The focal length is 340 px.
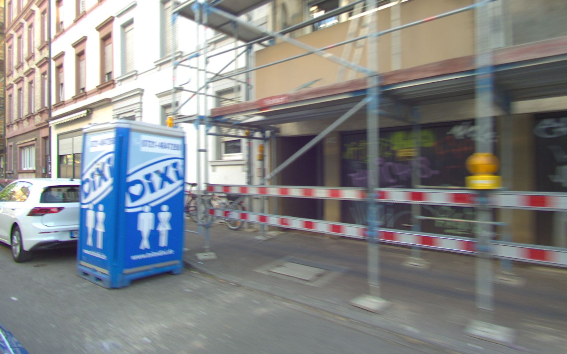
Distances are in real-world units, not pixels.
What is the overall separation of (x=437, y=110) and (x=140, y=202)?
15.6 feet

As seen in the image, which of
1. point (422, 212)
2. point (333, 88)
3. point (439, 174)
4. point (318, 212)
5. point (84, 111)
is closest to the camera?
point (333, 88)

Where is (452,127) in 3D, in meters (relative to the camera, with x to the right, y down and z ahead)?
(2.69, -0.77, 5.48)

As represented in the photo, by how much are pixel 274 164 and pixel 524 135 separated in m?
4.48

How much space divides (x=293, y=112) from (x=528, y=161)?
333 centimetres

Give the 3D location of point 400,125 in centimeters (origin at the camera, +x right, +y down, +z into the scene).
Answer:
(205, -88, 600)

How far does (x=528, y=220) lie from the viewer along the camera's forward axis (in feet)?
15.8

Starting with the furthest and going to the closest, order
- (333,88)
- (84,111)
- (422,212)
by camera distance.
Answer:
(84,111) > (422,212) > (333,88)

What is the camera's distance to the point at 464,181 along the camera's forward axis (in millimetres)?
5413

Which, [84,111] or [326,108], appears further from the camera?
[84,111]

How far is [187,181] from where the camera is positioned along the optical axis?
17.3 feet

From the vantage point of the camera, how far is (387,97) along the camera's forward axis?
175 inches

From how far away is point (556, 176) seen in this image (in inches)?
186

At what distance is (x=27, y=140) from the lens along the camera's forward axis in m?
20.3

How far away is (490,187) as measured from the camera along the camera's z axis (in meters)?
5.20

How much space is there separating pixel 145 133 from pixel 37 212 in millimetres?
2739

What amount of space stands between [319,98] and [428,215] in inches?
115

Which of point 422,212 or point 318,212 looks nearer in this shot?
point 422,212

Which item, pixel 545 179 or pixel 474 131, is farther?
pixel 474 131

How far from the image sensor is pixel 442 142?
559cm

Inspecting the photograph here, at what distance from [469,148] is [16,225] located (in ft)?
26.0

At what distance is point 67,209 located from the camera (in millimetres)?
5720

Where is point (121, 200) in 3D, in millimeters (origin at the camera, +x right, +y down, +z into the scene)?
(-2158, 305, 4416)
